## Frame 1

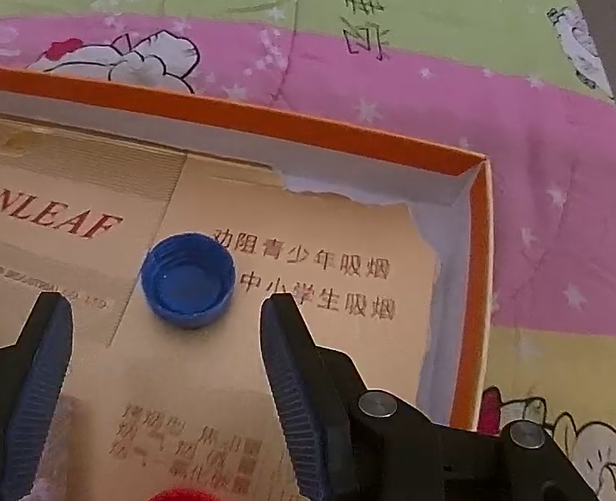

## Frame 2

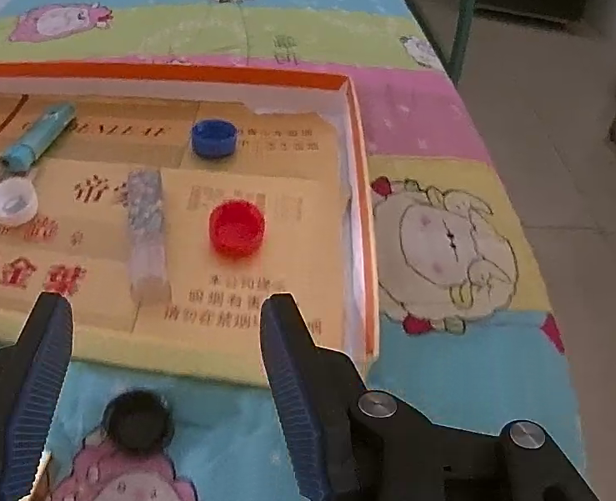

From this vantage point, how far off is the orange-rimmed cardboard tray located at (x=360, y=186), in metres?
0.293 m
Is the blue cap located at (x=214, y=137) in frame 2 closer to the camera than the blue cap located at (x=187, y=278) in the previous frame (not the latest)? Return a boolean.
False
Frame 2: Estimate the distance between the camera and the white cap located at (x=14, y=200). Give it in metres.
0.276 m
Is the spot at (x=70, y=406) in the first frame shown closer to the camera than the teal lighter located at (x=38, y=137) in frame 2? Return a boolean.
True
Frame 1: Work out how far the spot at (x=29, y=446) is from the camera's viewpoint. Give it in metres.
0.077 m
